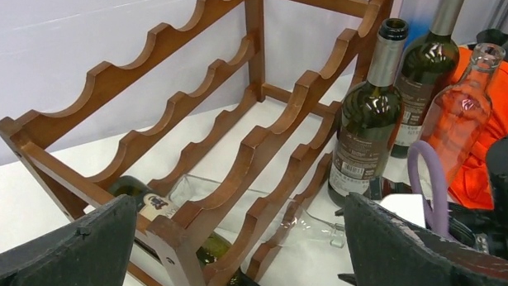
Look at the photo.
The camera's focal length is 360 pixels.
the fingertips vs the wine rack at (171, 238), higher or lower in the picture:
Higher
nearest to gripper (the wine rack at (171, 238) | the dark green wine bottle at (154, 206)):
The wine rack
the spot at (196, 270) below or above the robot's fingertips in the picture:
Below
